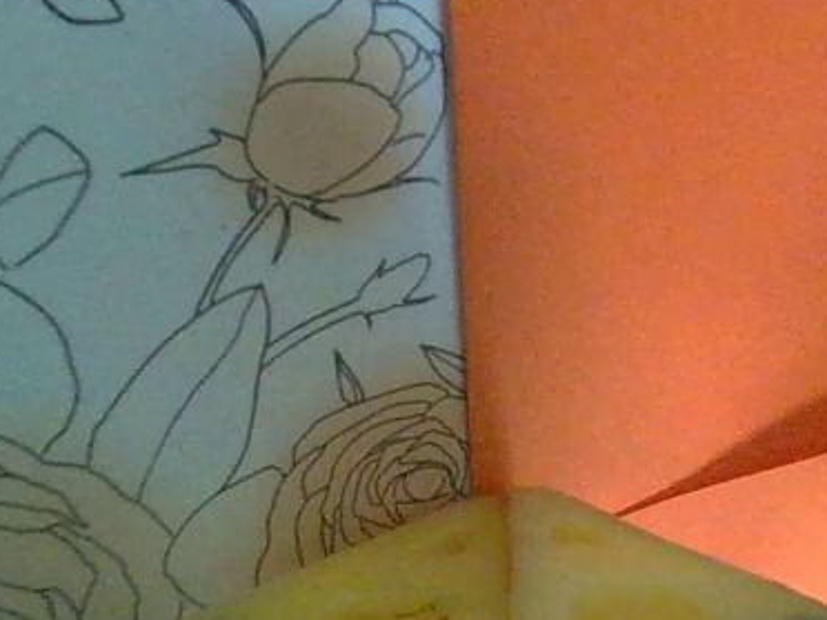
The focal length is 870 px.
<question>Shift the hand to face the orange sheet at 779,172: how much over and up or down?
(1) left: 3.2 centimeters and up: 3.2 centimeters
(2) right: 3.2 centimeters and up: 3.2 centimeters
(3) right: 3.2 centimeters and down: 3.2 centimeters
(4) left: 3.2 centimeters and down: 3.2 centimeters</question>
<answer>(2)</answer>
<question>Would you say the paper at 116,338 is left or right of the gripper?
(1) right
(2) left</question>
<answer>(2)</answer>
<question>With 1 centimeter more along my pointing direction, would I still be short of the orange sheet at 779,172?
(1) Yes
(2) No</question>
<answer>(1)</answer>
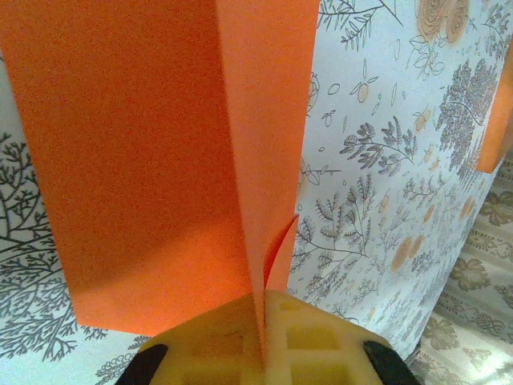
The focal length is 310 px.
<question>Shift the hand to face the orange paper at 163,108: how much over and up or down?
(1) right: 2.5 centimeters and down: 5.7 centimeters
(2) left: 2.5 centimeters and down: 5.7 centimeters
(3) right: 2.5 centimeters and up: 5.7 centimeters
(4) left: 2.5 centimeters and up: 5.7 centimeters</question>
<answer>(4)</answer>
